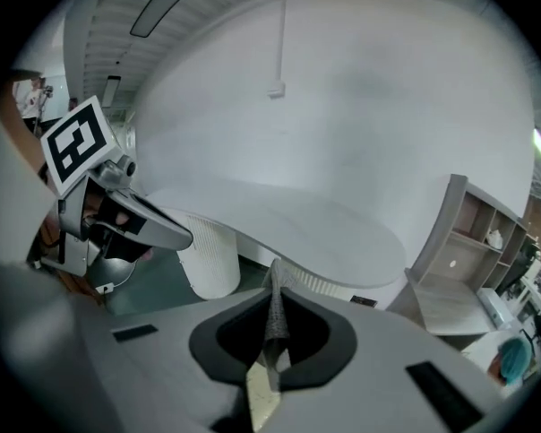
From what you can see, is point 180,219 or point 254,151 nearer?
point 180,219

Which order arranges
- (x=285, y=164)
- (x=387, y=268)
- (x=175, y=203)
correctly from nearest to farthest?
1. (x=387, y=268)
2. (x=175, y=203)
3. (x=285, y=164)

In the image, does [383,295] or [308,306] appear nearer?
[308,306]

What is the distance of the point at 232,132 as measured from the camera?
85.7cm

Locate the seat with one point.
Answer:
[259, 386]

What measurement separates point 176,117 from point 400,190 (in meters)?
1.97

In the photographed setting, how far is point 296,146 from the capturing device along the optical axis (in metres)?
0.71

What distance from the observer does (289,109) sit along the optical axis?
64.7 centimetres

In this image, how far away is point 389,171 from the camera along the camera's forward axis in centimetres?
52.4

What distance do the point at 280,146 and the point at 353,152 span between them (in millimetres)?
403

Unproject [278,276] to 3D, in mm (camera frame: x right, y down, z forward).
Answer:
(6, 52, 111)

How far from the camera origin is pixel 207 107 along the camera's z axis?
0.88 meters

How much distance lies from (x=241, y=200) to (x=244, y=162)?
48.3 cm

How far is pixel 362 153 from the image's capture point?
1.846ft

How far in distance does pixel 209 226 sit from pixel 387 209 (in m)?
0.94

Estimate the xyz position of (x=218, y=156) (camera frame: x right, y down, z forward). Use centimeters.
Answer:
(-41.3, -47.1, 98.4)

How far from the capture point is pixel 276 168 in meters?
0.81

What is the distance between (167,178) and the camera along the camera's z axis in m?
1.49
